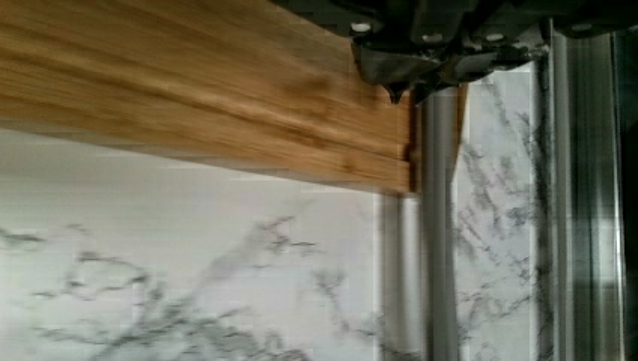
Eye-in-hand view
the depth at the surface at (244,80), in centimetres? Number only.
16.5

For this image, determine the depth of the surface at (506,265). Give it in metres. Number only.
0.317

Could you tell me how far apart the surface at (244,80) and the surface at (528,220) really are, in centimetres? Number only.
26.2

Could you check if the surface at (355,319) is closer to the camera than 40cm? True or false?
true

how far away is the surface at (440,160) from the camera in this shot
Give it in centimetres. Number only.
21.5

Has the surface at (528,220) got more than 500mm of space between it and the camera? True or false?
false

